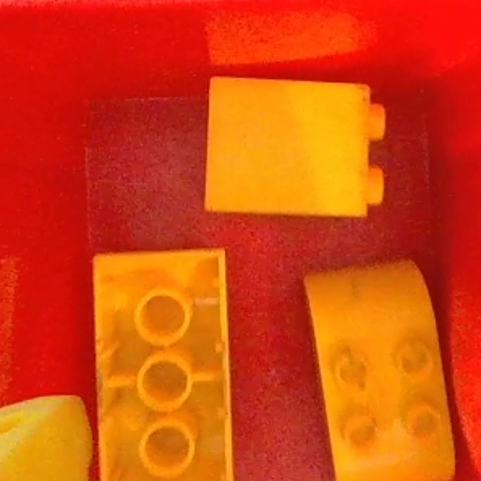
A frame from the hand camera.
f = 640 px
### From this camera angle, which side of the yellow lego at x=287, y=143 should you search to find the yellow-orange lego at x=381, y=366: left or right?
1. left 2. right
2

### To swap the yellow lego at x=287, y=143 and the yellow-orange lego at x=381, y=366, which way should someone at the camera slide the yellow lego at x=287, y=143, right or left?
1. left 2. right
2

